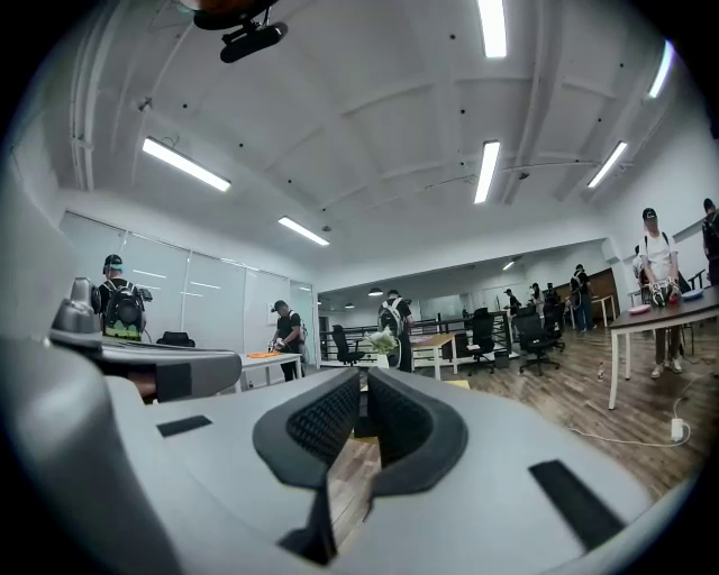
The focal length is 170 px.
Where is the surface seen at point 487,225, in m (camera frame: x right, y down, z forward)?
(2.896, -1.462, 3.393)

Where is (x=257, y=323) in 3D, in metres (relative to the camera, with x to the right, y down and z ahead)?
(-2.150, 0.749, 3.090)

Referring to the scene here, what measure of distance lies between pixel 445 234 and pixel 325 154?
10.167ft

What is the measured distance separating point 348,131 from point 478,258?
3537 mm

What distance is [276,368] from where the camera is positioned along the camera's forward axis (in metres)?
3.223

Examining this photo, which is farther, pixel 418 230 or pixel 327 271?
pixel 327 271

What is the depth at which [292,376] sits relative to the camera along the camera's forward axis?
2707mm

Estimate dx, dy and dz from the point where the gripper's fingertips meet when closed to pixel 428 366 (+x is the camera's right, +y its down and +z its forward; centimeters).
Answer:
(145.7, 174.5, 340.7)

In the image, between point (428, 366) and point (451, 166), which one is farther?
point (428, 366)

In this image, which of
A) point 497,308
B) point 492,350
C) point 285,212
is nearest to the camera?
point 492,350

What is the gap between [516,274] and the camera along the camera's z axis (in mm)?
4704

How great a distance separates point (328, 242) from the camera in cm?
360.1

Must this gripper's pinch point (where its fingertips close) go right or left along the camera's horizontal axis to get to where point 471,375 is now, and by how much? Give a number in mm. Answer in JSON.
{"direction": "right", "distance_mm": 1881}

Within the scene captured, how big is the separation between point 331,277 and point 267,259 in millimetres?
1859

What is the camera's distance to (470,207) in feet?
11.827

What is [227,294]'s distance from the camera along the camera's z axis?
8.661 feet

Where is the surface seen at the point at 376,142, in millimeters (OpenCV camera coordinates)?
(206, -2356, 2277)

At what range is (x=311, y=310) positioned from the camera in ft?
15.698

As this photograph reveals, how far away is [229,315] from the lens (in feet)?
8.552

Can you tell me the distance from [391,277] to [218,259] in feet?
12.248

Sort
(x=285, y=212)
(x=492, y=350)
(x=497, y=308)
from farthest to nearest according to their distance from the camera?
1. (x=497, y=308)
2. (x=285, y=212)
3. (x=492, y=350)

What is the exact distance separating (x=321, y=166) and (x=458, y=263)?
344.5cm

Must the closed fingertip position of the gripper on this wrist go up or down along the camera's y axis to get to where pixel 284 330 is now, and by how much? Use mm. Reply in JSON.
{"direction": "down", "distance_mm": 745}

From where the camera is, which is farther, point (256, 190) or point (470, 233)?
point (470, 233)

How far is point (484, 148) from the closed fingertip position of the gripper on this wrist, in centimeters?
255.8

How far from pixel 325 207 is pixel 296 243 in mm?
1448

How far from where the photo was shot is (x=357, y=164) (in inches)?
105.79
